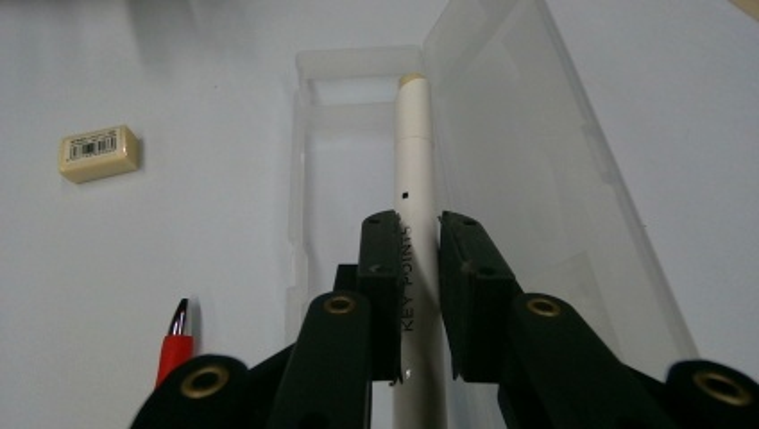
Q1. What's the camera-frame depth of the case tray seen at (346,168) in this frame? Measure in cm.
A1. Around 20.7 cm.

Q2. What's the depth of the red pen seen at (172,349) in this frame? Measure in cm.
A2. Around 15.5 cm.

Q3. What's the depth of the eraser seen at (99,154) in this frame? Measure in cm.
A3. Around 19.7 cm.

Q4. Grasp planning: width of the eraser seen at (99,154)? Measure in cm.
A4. Around 2.6 cm, I'd say.

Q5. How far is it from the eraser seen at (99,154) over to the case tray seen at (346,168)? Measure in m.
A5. Best guess: 0.126 m.

